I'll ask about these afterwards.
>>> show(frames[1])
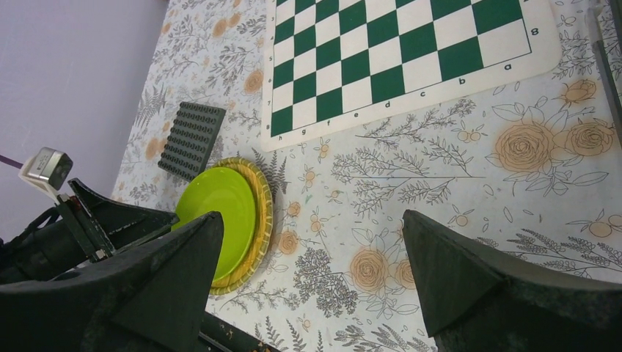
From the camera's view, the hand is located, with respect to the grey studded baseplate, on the right.
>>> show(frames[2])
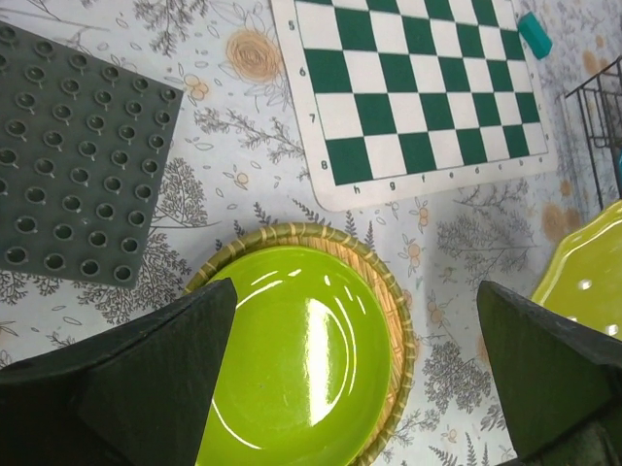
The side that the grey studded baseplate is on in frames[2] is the left.
